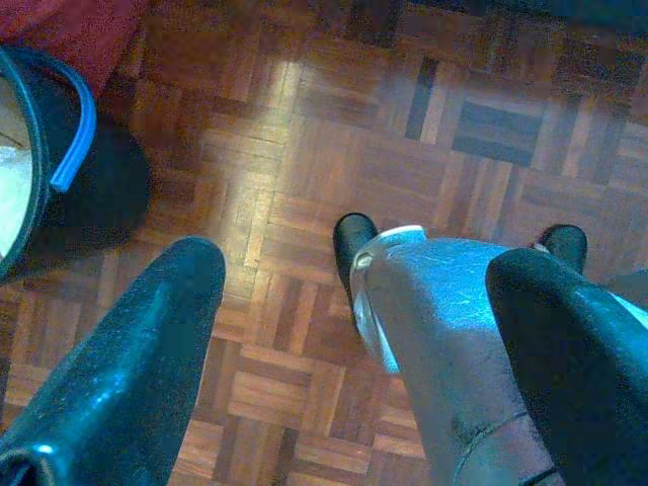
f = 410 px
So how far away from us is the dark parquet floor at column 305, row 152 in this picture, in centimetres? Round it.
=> 63 centimetres
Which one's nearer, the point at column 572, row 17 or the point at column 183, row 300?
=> the point at column 183, row 300
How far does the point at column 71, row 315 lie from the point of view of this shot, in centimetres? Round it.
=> 67 centimetres
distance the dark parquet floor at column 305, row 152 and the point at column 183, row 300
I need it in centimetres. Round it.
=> 57 centimetres
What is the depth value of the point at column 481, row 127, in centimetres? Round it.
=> 62 centimetres
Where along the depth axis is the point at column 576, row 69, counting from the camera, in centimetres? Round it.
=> 60 centimetres
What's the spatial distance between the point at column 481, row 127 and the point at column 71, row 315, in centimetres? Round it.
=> 72 centimetres
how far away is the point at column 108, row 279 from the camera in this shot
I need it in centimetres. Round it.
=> 66 centimetres
